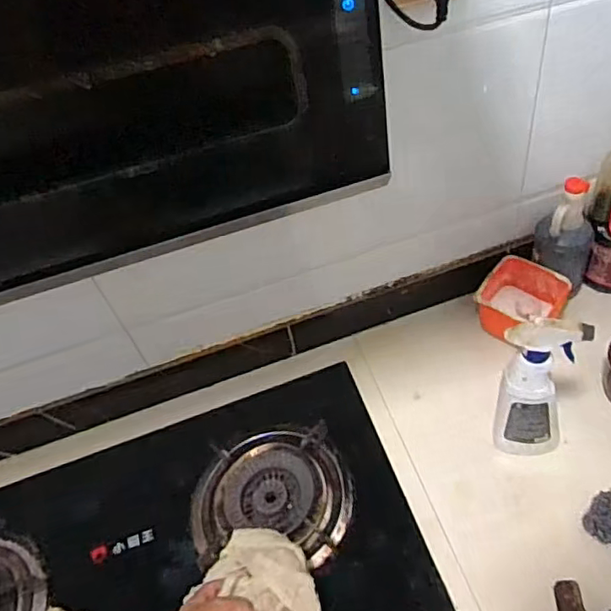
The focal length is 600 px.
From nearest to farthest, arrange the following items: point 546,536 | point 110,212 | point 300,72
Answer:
point 300,72
point 110,212
point 546,536

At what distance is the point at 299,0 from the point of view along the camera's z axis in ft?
1.676

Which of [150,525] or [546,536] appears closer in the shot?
[546,536]

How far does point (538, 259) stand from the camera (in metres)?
0.906

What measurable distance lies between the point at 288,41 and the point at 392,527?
58.5 cm

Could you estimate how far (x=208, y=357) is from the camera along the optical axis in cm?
92.7

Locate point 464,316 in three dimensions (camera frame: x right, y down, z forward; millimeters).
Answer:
(259, 15, 938)

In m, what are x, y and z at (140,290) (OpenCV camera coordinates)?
(-0.226, -0.023, 0.864)

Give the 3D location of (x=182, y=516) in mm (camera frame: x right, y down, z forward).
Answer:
(-160, 282, 839)

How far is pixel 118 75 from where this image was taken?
0.539 metres

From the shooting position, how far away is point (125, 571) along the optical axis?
80.2 cm

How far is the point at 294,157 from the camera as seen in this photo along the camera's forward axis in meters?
0.608

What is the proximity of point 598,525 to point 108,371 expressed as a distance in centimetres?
67.8

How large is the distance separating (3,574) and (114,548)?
0.135 meters

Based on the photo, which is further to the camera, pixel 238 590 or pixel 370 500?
pixel 370 500

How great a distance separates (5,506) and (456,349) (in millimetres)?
678

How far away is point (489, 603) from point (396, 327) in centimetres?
41.3

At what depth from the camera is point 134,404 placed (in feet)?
3.029

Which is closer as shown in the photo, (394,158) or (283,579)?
(283,579)

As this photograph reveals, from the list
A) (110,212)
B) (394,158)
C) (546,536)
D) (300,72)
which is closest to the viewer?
(300,72)

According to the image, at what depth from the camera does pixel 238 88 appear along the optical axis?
1.853ft

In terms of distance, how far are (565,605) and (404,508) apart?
0.215 meters

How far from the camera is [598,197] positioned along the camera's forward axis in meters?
0.857
